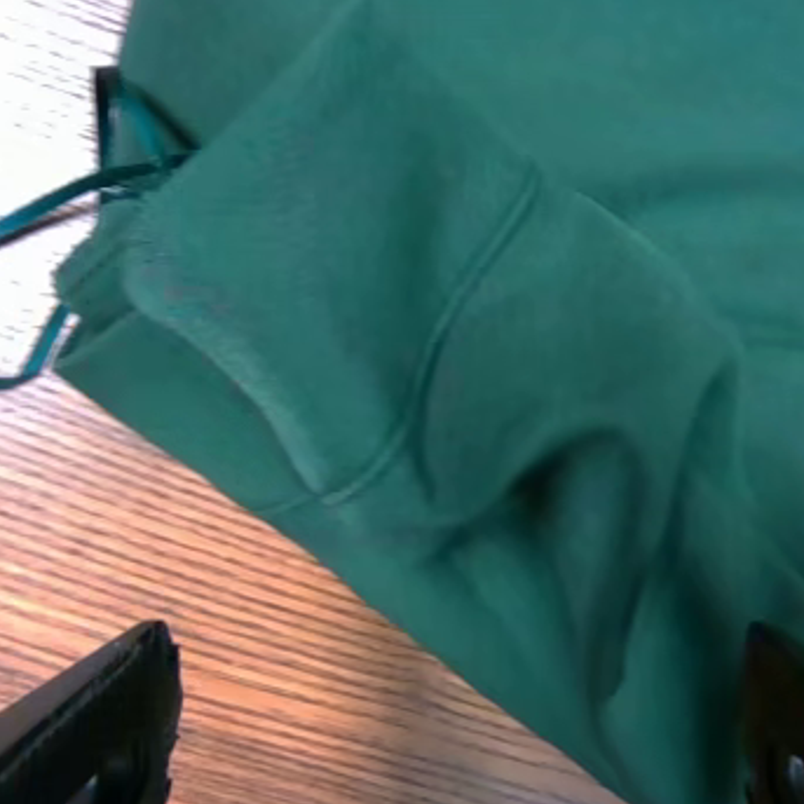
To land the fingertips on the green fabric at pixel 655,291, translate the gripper 2 in right, 1 in up and 3 in forward.
